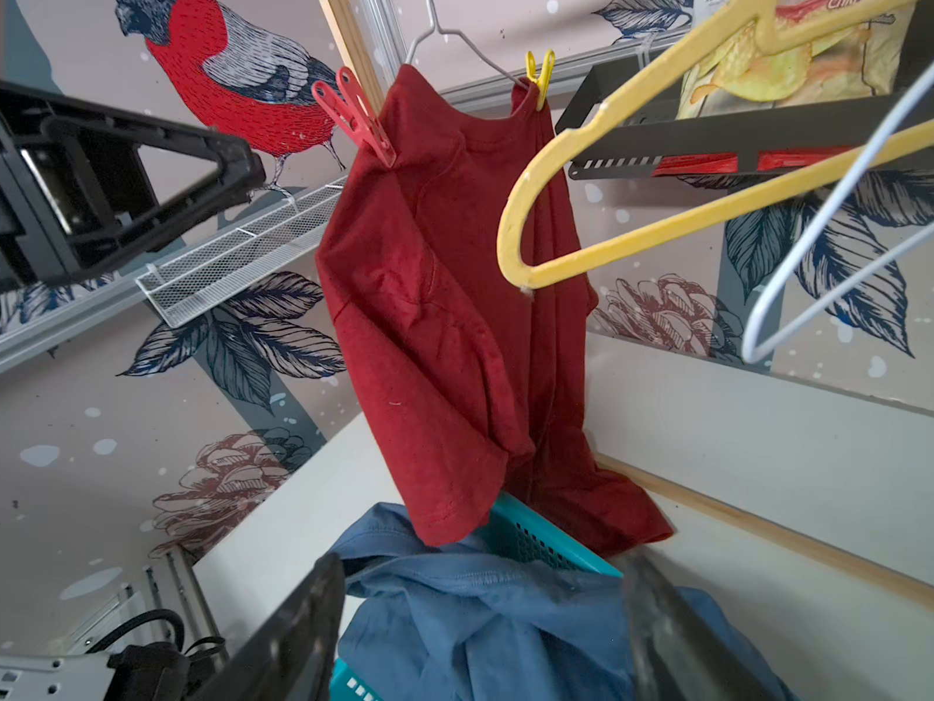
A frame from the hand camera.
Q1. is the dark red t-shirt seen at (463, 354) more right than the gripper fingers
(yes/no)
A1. no

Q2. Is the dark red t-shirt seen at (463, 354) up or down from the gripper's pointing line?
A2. down

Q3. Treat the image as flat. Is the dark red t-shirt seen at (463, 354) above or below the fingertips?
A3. above

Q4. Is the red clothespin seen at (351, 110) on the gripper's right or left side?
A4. left

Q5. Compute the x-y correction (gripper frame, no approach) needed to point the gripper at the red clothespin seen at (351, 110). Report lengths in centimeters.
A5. left 7.7 cm / up 10.0 cm

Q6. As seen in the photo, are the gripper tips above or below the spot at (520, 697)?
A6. above

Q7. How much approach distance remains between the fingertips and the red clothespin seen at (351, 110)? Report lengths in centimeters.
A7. 19.9 cm

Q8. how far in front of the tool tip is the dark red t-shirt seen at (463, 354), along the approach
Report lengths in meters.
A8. 0.200 m

